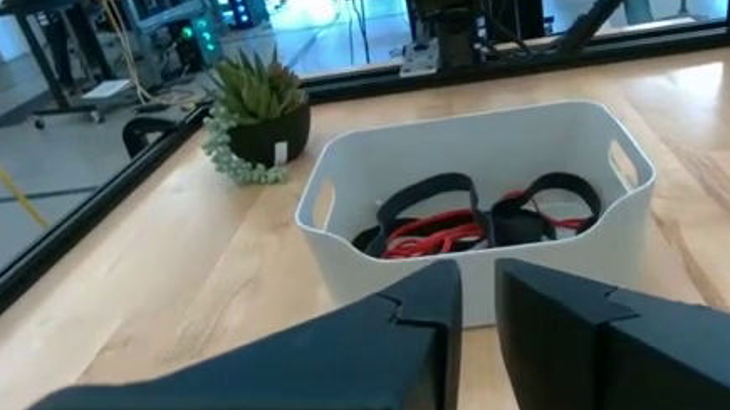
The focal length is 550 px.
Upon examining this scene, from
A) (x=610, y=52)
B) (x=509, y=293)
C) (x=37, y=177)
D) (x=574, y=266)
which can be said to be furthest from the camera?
(x=37, y=177)

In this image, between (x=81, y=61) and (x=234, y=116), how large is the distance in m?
4.056

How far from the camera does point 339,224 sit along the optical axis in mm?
382

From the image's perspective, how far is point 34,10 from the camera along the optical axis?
11.848ft

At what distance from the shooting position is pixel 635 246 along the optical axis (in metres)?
0.283

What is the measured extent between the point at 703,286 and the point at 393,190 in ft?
0.713

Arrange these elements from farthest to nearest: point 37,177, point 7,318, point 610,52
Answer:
point 37,177, point 610,52, point 7,318

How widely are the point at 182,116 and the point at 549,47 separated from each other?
0.493 m

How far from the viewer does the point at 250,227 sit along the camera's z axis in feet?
1.590

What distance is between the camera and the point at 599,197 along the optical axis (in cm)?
35.5

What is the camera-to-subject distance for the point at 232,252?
0.454 m

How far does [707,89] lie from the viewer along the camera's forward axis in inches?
20.91

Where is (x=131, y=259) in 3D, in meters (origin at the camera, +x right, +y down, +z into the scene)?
(-0.194, 0.045, 0.479)

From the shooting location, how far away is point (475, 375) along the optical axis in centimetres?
28.5

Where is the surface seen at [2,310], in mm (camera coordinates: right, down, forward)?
(-277, 80, 449)

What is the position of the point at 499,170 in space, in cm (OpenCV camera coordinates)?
(10.0, -2.6, 39.6)

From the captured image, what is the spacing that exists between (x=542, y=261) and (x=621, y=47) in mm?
497

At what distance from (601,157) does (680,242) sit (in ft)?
0.246

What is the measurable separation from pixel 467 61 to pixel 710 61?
294 millimetres

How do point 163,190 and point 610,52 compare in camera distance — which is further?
point 610,52

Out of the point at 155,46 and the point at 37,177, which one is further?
the point at 155,46

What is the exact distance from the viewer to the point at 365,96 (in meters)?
0.731

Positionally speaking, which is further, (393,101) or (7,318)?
(393,101)
